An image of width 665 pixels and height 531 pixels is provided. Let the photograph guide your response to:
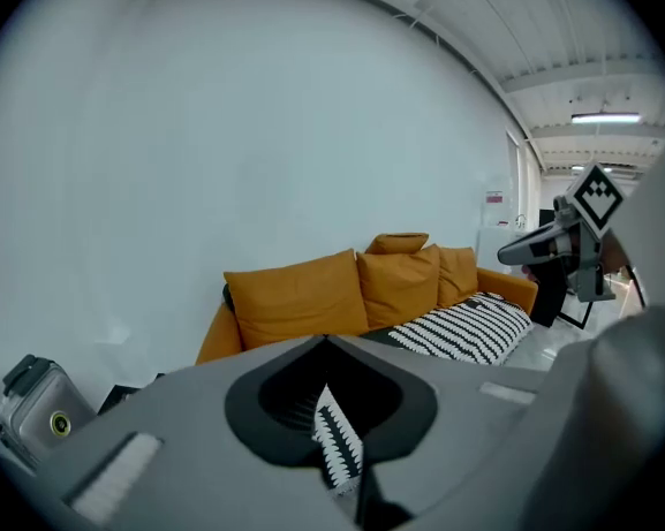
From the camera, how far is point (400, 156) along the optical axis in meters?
0.86

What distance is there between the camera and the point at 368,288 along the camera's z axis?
0.76 meters

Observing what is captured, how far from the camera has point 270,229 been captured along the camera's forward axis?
700 millimetres

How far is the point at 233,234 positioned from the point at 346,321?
58.7 centimetres

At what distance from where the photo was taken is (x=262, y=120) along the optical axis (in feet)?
1.84

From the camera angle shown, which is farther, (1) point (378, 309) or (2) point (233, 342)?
(1) point (378, 309)

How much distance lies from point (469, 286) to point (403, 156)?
3.120 feet

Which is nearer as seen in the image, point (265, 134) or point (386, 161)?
point (265, 134)

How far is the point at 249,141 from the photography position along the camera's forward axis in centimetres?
57.0

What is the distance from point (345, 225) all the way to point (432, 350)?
0.68 m

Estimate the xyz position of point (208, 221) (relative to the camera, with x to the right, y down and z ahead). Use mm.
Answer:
(-498, -169, 591)

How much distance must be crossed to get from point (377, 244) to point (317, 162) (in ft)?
1.56

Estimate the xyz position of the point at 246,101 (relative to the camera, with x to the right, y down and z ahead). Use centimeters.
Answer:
(-36.8, -68.9, 50.8)

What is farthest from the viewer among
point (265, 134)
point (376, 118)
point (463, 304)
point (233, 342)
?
point (463, 304)

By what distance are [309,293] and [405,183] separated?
822mm

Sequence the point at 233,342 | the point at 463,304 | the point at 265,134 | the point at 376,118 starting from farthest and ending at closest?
the point at 463,304, the point at 376,118, the point at 265,134, the point at 233,342

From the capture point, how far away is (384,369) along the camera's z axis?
69mm

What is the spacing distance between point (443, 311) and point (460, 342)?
27.4cm

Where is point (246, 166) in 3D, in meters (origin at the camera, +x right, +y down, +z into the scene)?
(-0.352, -0.399, 0.595)

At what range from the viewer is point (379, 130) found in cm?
77.4

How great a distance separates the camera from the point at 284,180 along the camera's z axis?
2.197 feet

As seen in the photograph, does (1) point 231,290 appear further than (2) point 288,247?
No

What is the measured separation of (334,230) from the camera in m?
0.81
